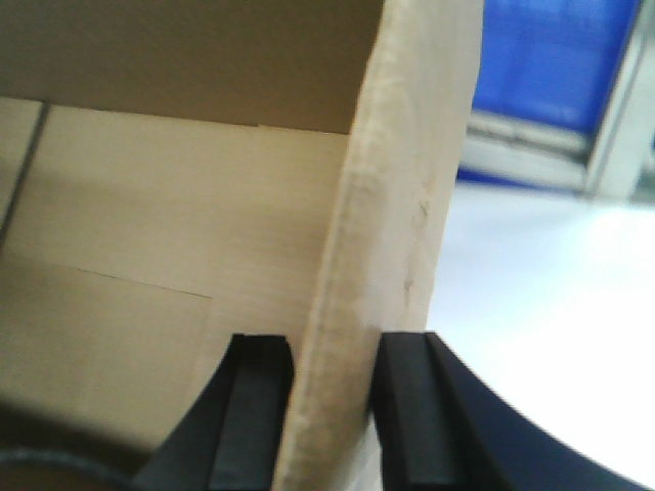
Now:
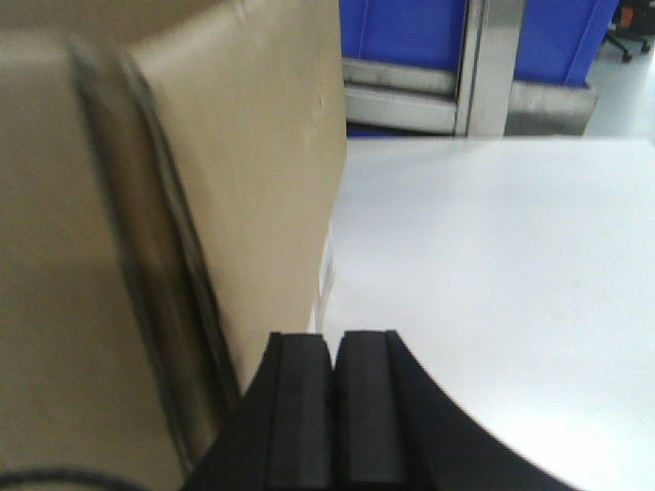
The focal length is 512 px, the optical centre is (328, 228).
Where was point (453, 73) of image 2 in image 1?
[589, 134]
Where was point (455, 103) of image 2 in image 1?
[586, 164]
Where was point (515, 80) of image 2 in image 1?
[651, 145]
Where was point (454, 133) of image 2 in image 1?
[581, 191]
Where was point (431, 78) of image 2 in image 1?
[565, 137]
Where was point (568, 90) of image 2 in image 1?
out of view
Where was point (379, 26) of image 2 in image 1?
[522, 85]
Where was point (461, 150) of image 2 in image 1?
[584, 212]
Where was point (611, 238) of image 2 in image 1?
out of view
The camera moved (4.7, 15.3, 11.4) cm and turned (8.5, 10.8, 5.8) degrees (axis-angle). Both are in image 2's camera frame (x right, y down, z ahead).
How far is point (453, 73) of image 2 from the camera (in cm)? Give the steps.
Same point in image 1: (589, 134)
Lens distortion: small
Corrected for the turn = (589, 134) rotated by (-8.5, -10.8, -5.8) degrees = (467, 196)
Parallax in y = 196 - 73 = 123 px
Pixels from centre = 196 - 228 = -32 px
Depth = (focal length · move down - pixels from centre · move ahead) / parallax = (512 · 15.3 - (-32) · 11.4) / 123 = (7833.6 - (-364.8)) / 123 = 8198.4 / 123 = 66.7 cm
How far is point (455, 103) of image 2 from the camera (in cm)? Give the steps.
Same point in image 1: (586, 164)
Lens distortion: small
Corrected for the turn = (586, 164) rotated by (-8.5, -10.8, -5.8) degrees = (469, 223)
Parallax in y = 223 - 103 = 120 px
Pixels from centre = 223 - 228 = -5 px
Depth = (focal length · move down - pixels from centre · move ahead) / parallax = (512 · 15.3 - (-5) · 11.4) / 120 = (7833.6 - (-57)) / 120 = 7890.6 / 120 = 65.8 cm
